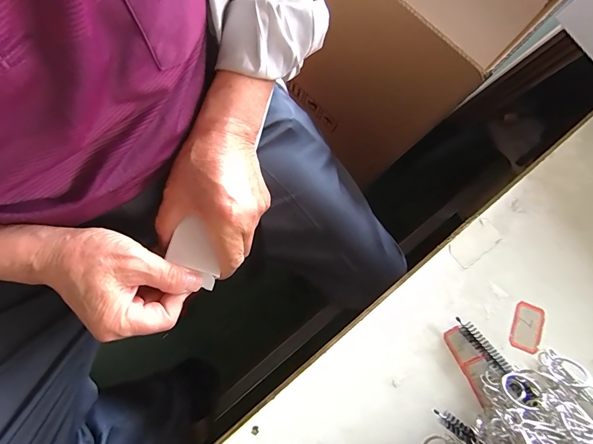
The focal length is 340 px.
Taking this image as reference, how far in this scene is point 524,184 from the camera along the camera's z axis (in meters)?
0.316

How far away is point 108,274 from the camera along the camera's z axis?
0.243 metres

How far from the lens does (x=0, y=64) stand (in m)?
0.151

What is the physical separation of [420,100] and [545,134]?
0.450 meters

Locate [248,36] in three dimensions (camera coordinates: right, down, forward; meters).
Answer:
(-0.040, -0.151, 0.275)

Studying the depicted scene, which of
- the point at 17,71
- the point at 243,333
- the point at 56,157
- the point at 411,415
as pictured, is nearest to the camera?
the point at 17,71

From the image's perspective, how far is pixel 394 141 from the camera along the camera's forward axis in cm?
63.9

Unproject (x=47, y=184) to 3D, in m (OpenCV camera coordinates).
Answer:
(-0.175, -0.026, 0.224)

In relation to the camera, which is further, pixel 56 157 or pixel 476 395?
pixel 476 395

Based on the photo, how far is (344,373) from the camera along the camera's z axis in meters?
0.263

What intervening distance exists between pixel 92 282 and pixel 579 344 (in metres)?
0.374

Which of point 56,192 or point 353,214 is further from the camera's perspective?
point 353,214

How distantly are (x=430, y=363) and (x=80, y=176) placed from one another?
29.6cm

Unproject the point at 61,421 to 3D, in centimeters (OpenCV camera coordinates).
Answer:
(-23.5, 19.9, 31.7)

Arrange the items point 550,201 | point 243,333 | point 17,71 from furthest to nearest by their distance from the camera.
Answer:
point 243,333
point 550,201
point 17,71

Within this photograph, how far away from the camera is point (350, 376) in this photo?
0.263 meters

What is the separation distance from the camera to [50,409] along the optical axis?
309 millimetres

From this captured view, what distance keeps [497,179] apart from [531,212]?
0.624m

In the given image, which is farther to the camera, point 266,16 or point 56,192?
point 266,16

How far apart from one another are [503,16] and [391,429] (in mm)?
980

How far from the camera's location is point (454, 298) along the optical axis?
0.286 meters

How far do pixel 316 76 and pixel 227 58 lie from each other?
448 millimetres

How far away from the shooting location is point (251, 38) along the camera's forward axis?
275 mm
